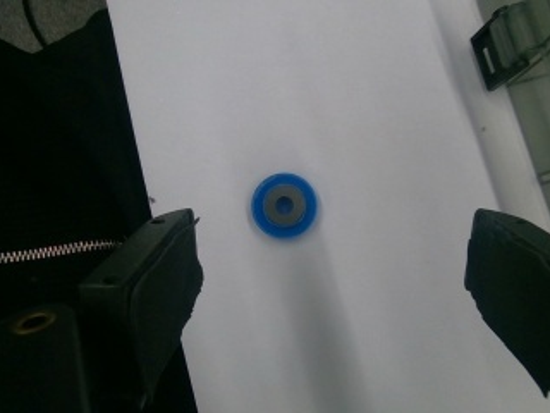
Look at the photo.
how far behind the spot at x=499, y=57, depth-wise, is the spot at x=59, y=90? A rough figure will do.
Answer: 10 centimetres.
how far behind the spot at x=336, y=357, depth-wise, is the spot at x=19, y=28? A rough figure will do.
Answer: 73 centimetres.
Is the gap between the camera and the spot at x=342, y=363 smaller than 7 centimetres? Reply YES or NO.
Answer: NO.
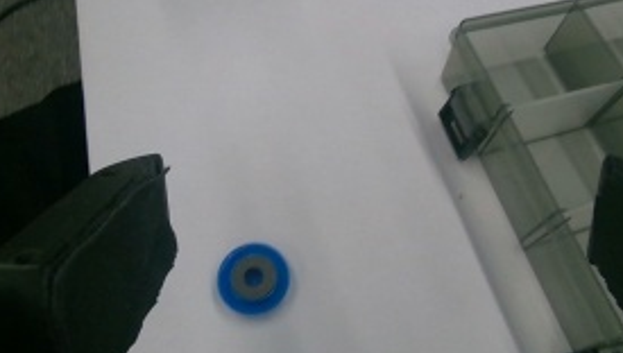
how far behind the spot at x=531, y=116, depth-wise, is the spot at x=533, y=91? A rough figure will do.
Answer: 4 centimetres.
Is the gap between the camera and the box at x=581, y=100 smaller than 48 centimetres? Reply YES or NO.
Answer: YES.
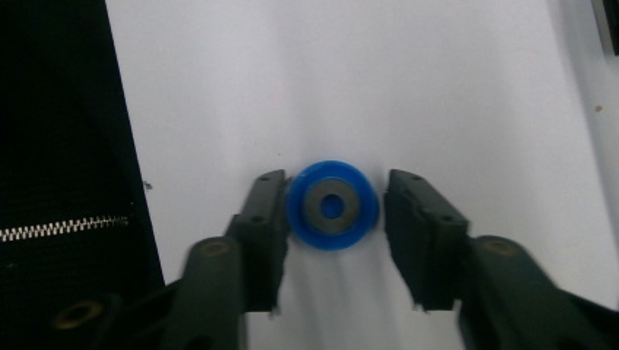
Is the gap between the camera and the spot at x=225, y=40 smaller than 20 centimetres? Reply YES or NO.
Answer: YES.
